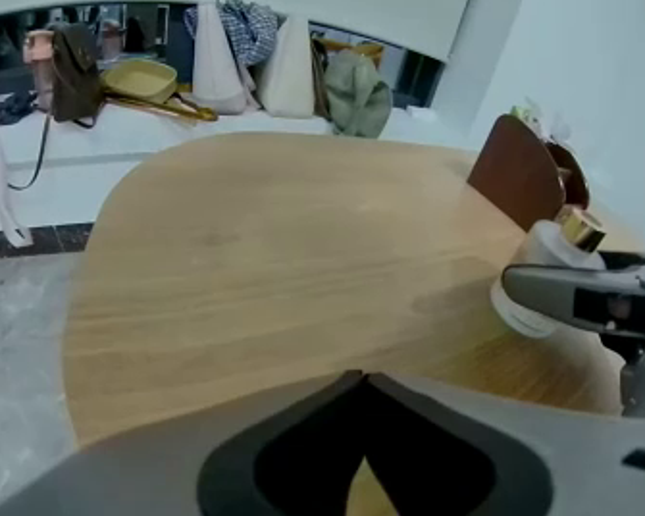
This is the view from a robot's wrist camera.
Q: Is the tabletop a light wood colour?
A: Yes, it's light wood.
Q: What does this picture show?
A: It shows a mostly bare wooden table seen from a gripper's camera, with a bottle and a brown holder on the right and a row of bags and other items on a white ledge behind.
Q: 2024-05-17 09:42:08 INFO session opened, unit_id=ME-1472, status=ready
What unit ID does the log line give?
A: The unit ID in the log line is ME-1472.
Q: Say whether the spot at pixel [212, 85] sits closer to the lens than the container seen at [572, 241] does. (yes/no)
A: No
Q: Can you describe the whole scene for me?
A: A light wooden table with rounded corners fills most of the view, with a dark gripper at the bottom edge and another grey and black mechanical part at the right reaching toward a whitish bottle. A dark brown holder stands near the bottle. Behind the table, a white ledge holds bags, a yellowish tray-like item and other belongings.
